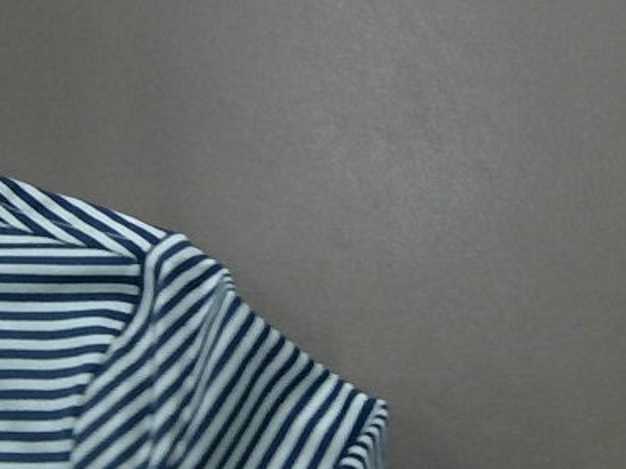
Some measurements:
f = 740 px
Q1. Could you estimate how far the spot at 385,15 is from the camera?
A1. It's 277 mm away.

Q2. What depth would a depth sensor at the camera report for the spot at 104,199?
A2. Roughly 249 mm from the viewpoint.

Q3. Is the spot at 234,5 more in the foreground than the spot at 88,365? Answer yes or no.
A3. no

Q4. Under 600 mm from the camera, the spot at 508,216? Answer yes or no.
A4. yes

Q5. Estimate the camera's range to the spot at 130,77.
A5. That's 265 mm.

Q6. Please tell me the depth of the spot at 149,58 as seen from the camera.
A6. 268 mm or so.

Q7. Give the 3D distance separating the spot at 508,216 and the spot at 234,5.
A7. 126 mm

